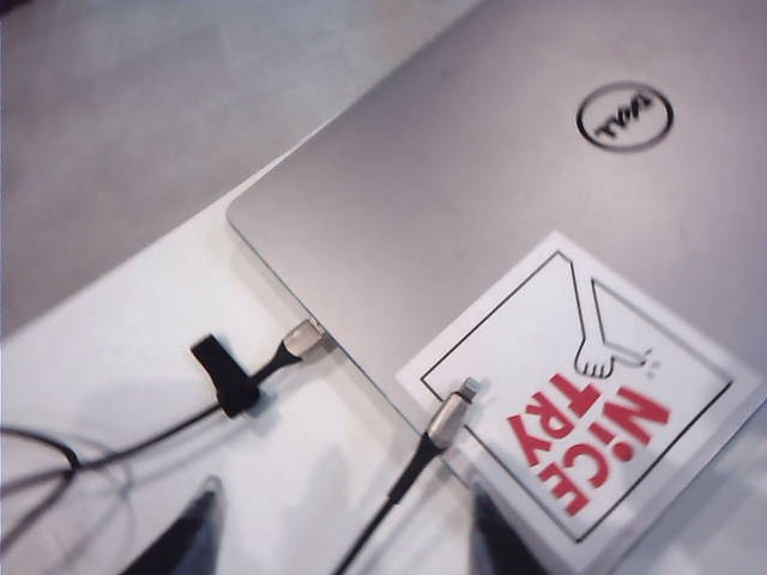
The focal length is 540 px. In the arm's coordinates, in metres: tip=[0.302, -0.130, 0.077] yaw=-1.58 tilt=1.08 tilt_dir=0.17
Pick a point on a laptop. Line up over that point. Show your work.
Laptop: pixel (542, 194)
Where the gripper would land: (467, 566)
Gap right in the picture ≈ 0.043 m
Gap up in the picture ≈ 0.142 m
Picture right, in the arm's axes = (cos(yaw), sin(yaw)) = (cos(-1.58), sin(-1.58)) = (-0.009, -1.000)
Picture up, in the arm's axes = (-sin(yaw), cos(yaw)) = (1.000, -0.009)
Move = gap right × picture right + gap up × picture up = 0.043 × (-0.009, -1.000) + 0.142 × (1.000, -0.009) = (0.142, -0.044) m
Target = tip + move = (0.302, -0.130) + (0.142, -0.044) = (0.444, -0.174) m
Length of the move = √(0.142² + (-0.044)²) = 0.149 m
Lined up before moving (within 0.02 m)? 0.149 ≥ 0.02, so no
